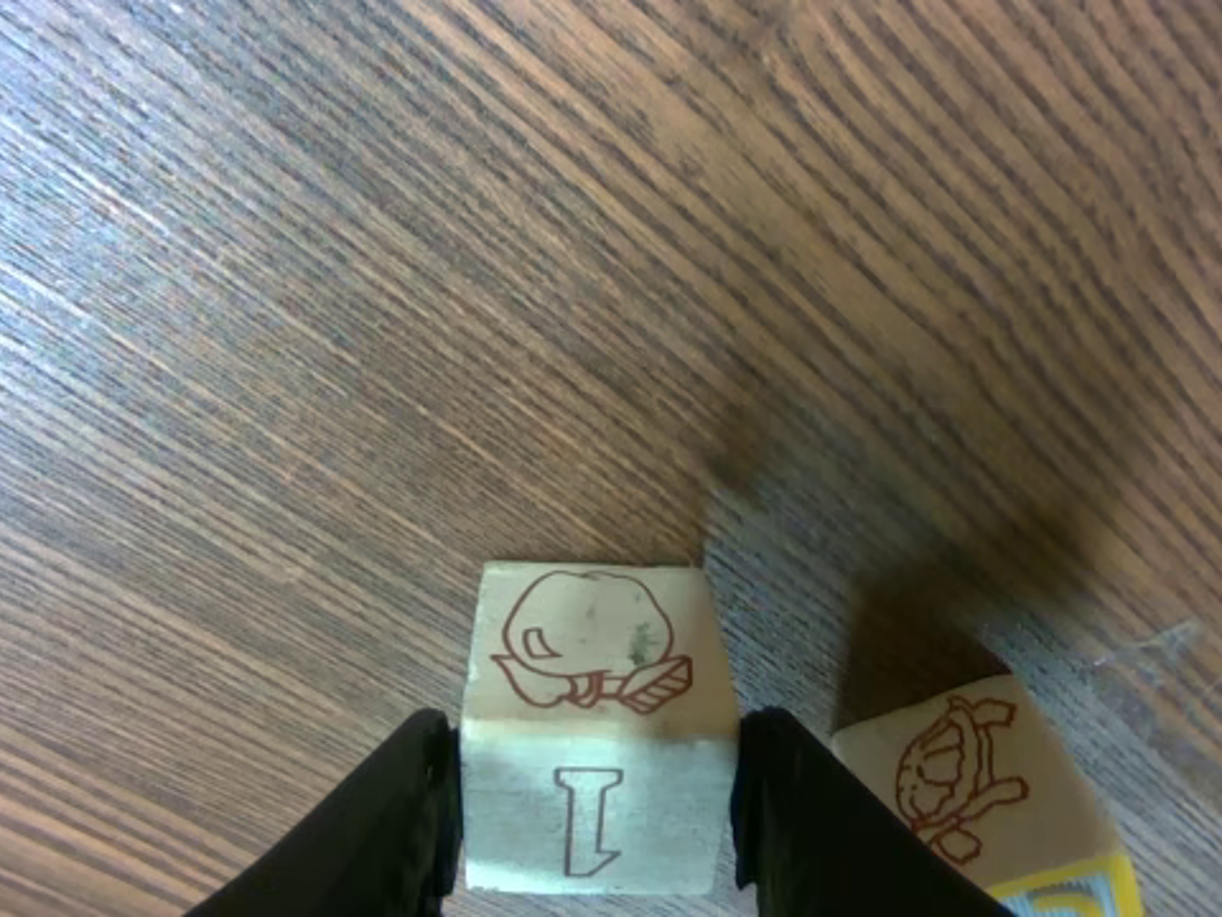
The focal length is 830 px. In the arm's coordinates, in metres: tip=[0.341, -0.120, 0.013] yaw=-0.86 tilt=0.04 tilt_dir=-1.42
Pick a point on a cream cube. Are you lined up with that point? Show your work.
Cream cube: pixel (596, 722)
Where the gripper would land: (601, 753)
Error right in the image: about 0.000 m
Error up in the image: about 0.009 m
Image right, in the arm's axes = (cos(yaw), sin(yaw)) = (cos(-0.86), sin(-0.86)) = (0.652, -0.758)
Image up, in the arm's axes = (-sin(yaw), cos(yaw)) = (0.758, 0.652)
Move = error right * image right + error up * image up = 0.000 * (0.652, -0.758) + 0.009 * (0.758, 0.652) = (0.007, 0.006) m
New position = tip + move = (0.341, -0.120) + (0.007, 0.006) = (0.348, -0.114) m
Length of the move = sqrt(0.007^2 + 0.006^2) = 0.009 m
Lined up (within 0.02 m)? 0.009 < 0.02, so yes
